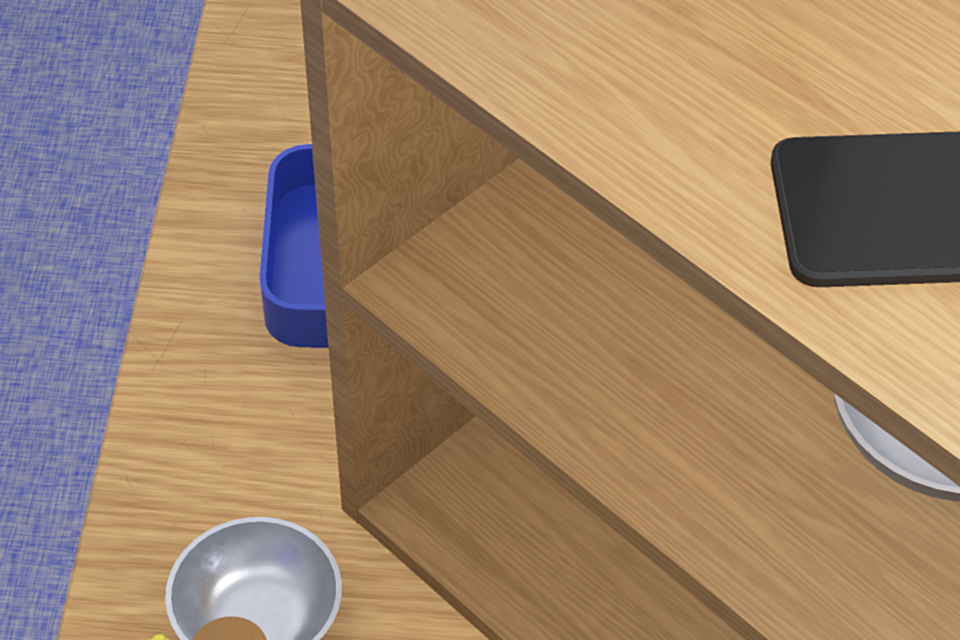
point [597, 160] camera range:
32.7 in
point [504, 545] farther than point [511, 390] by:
7.1 in
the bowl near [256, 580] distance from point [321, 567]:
1.6 in
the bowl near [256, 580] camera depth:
46.6 in
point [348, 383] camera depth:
43.6 in
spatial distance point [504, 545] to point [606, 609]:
2.7 in
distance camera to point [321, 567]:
46.1 in
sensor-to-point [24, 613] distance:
75.2 in
